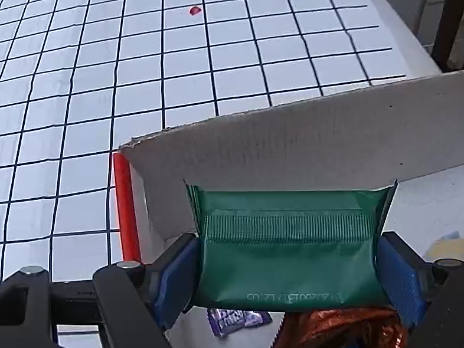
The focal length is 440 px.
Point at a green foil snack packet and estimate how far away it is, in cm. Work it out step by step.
Location: (275, 250)
Edges: (291, 191), (292, 310)
Size in the image = √((292 - 291)² + (310 - 191)²) = 119 px
Real size ≈ 4.1 cm
Distance = focal length · real size / size in the image = 440 · 4.1 / 119 = 15.2 cm
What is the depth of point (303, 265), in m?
0.142
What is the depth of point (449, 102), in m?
0.276
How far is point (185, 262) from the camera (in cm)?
12.4
